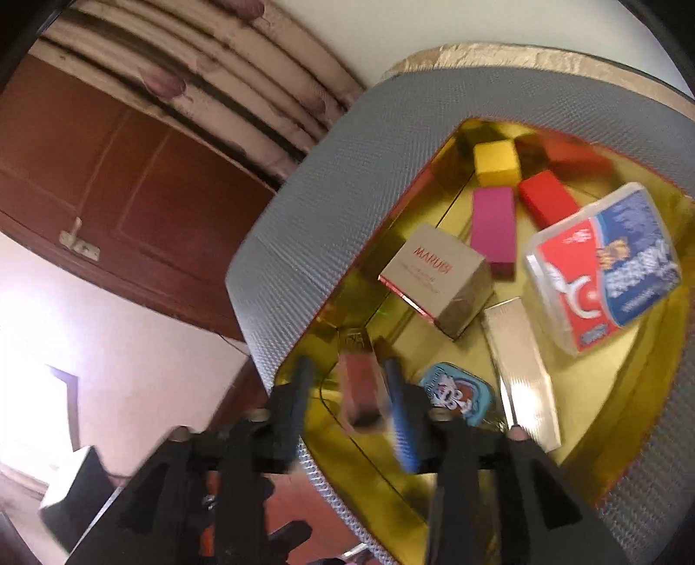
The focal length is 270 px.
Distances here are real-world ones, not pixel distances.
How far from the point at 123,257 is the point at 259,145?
1.849ft

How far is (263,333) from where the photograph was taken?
0.306 m

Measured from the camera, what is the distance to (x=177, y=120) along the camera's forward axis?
0.446 metres

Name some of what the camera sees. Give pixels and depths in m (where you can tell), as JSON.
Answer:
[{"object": "wooden door", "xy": [109, 174]}, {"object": "small blue tin", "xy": [458, 393]}, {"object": "MARUBI carton", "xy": [439, 278], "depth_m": 0.148}, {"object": "silver bar", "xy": [524, 370]}, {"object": "small pink block", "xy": [363, 391]}, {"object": "magenta block", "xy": [493, 224]}]

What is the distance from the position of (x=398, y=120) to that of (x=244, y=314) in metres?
0.339

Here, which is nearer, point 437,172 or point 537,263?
point 537,263

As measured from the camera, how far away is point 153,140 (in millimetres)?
488

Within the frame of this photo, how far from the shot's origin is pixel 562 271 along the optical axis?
9.5cm

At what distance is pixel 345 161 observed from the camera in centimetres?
33.7

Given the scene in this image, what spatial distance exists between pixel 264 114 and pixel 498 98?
55.5 cm

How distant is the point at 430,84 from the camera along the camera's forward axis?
0.286 m

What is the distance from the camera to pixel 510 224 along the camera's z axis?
0.153 meters

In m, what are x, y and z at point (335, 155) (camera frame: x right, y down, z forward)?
(-0.016, -0.210, 0.356)

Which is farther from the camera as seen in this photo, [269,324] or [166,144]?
[166,144]

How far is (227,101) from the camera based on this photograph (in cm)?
47.5

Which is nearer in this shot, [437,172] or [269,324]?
[437,172]

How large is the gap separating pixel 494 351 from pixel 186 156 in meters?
0.797

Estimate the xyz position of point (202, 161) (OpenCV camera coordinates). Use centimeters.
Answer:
(-39.8, -37.5, 59.1)
